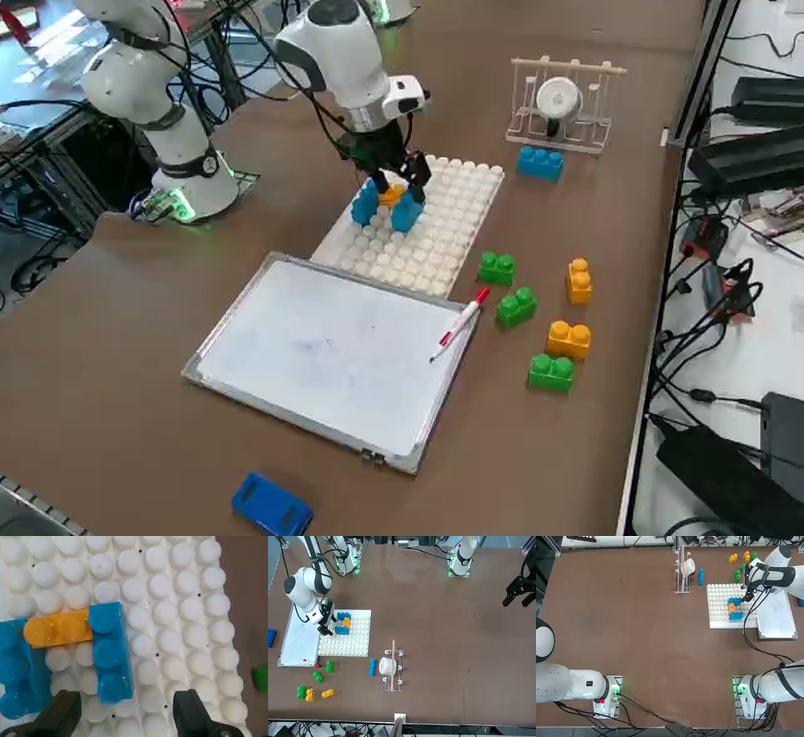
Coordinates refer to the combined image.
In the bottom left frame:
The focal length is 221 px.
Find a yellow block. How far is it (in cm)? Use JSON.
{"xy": [59, 629], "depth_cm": 19.7}
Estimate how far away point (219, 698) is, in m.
0.258
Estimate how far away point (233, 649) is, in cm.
25.4
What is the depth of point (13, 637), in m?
0.199
